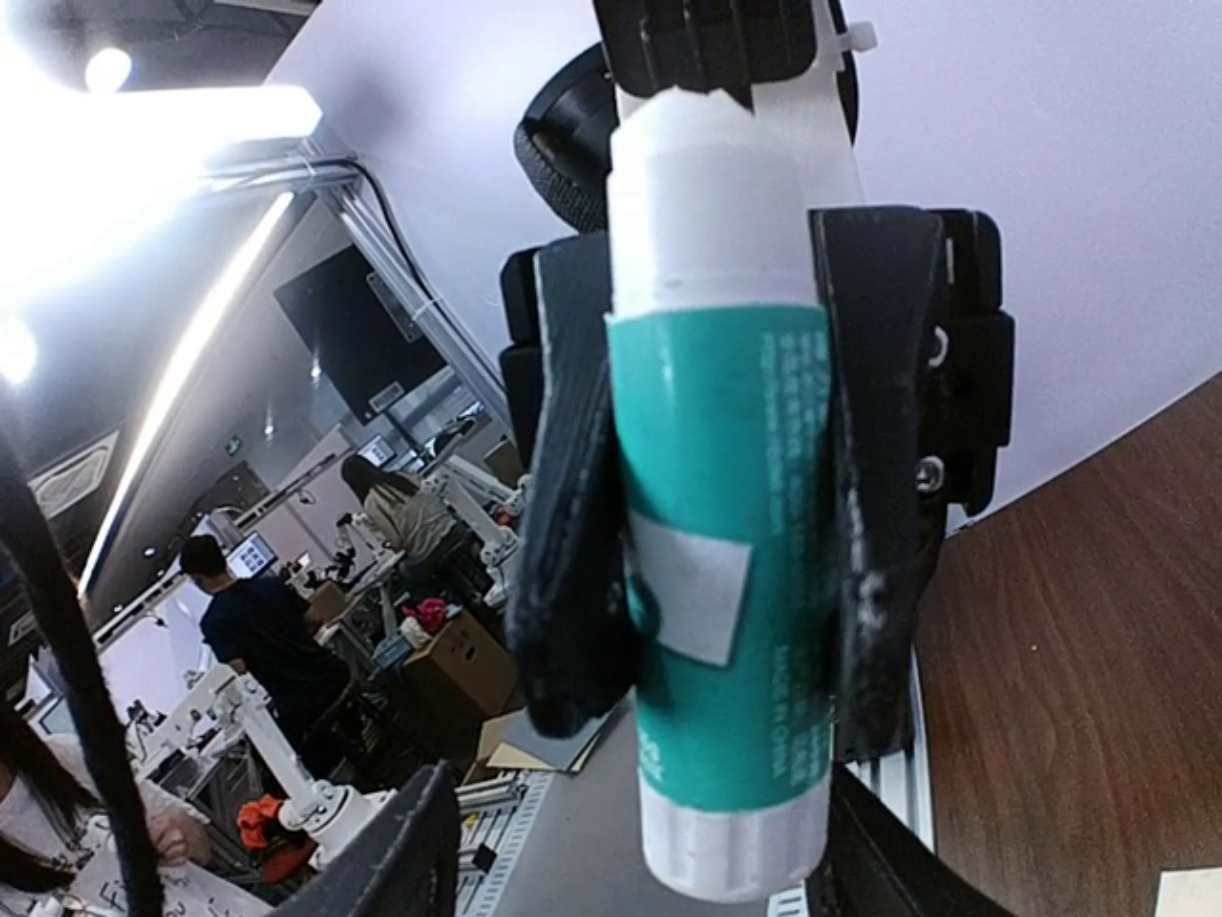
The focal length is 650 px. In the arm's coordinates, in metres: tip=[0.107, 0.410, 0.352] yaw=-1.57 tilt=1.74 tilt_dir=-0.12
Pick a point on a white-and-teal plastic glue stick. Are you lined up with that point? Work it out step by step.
White-and-teal plastic glue stick: pixel (718, 329)
Where the gripper would land if it went straight down: below the image
Gap right in the image ≈ 0.049 m
Gap up in the image ≈ -0.023 m (measured in the arm's xy plane; from this camera angle, the point appears above the landing spot)
Image right, in the arm's axes = (cos(yaw), sin(yaw)) = (cos(-1.57), sin(-1.57)) = (0.001, -1.000)
Image up, in the arm's axes = (-sin(yaw), cos(yaw)) = (1.000, 0.001)
Move = gap right × image right + gap up × image up = 0.049 × (0.001, -1.000) + (-0.023) × (1.000, 0.001) = (-0.023, -0.049) m
Target = tip + move = (0.107, 0.410) + (-0.023, -0.049) = (0.084, 0.361) m
Length of the move = √((-0.023)² + (-0.049)²) = 0.054 m
Lined up (within 0.02 m)? 0.054 ≥ 0.02, so no
